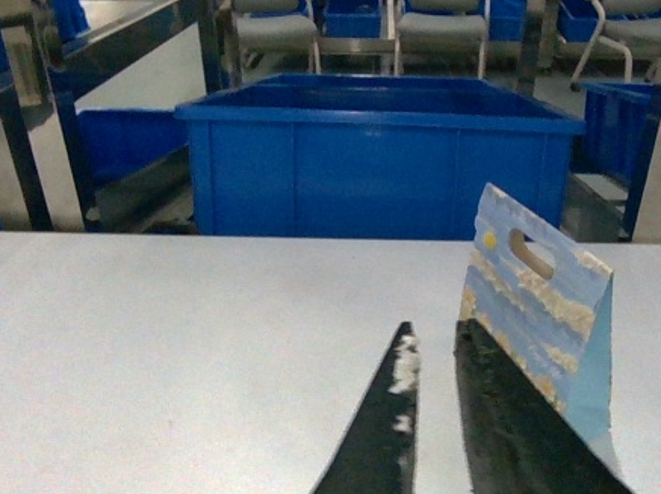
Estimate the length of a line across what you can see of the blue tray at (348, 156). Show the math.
Actual size ≈ 44.6 cm
Endpoints: (191, 153), (568, 161)
Apparent size = √((568 - 191)² + (161 - 153)²) = 377 px
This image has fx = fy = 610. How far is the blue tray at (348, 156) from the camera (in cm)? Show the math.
Distance = focal length · actual size / apparent size = 610 · 44.6 / 377 = 72.2 cm
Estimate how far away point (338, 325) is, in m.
0.543
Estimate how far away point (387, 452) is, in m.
0.070
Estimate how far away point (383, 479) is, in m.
0.066
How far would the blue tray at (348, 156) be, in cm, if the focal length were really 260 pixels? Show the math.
Distance = focal length · actual size / apparent size = 260 · 44.6 / 377 = 30.8 cm
